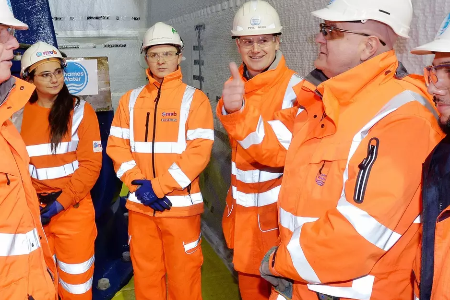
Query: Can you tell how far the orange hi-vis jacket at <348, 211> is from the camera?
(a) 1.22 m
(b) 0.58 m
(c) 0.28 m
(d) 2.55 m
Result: a
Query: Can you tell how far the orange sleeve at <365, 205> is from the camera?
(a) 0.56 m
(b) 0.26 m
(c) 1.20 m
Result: c
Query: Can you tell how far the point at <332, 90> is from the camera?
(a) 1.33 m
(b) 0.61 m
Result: a
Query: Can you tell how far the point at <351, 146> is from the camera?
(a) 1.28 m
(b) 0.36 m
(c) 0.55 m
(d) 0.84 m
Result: a
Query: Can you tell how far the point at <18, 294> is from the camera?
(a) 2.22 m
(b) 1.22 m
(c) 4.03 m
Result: b
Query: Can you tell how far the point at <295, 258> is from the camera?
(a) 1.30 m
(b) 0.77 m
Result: a
